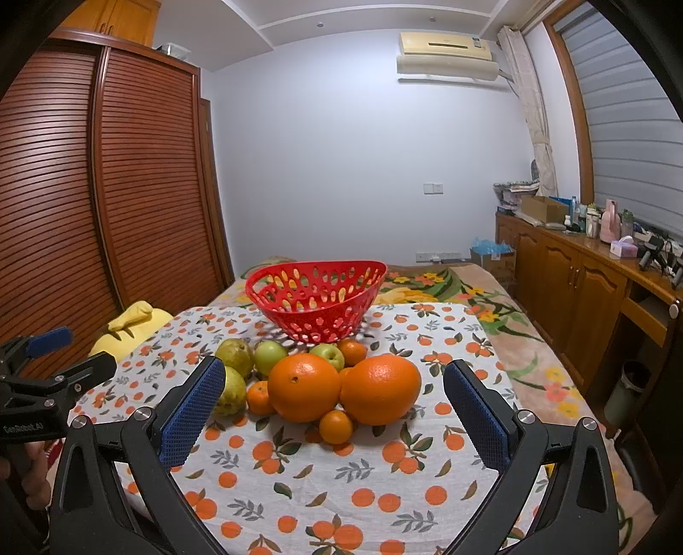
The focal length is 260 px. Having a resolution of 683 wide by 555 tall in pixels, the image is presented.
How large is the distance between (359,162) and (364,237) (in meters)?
0.667

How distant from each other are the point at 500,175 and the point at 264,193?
85.00 inches

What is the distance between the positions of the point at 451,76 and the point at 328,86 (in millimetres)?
1102

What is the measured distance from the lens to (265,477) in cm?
20.4

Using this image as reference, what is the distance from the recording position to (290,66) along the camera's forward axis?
1.760 meters

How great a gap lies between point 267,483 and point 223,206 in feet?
8.552

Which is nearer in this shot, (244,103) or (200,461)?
(200,461)

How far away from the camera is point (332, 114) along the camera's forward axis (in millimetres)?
1910

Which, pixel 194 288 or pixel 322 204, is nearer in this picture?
pixel 194 288

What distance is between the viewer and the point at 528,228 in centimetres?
142.9

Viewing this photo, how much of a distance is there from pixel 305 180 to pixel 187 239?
1292 millimetres

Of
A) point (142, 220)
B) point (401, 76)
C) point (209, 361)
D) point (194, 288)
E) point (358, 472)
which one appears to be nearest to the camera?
point (209, 361)

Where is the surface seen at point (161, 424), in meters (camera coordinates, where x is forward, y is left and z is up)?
(0.060, 0.054, -0.044)

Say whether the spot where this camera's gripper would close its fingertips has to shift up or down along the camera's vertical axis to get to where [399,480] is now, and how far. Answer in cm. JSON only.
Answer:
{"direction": "down", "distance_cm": 14.8}

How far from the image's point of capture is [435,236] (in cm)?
218.3

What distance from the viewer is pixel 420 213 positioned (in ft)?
6.991

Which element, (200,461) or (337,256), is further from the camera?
(337,256)

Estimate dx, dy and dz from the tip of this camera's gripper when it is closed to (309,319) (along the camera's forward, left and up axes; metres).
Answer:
(0.228, 0.036, -0.013)

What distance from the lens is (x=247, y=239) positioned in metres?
2.482

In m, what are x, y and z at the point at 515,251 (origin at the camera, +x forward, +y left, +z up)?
(1.623, -1.350, 0.240)

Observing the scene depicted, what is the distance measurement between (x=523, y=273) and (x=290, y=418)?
1.923 meters

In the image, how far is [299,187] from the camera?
7.263ft

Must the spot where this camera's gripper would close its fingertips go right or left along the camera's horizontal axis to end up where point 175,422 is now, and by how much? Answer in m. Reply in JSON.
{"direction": "left", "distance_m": 0.052}

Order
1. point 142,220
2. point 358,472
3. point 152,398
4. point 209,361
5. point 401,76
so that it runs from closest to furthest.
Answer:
point 209,361 < point 358,472 < point 152,398 < point 142,220 < point 401,76

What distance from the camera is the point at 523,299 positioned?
153.1 centimetres

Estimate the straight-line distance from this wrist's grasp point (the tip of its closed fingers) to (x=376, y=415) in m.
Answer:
0.145

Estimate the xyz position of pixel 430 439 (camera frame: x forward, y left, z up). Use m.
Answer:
(0.228, -0.100, -0.165)
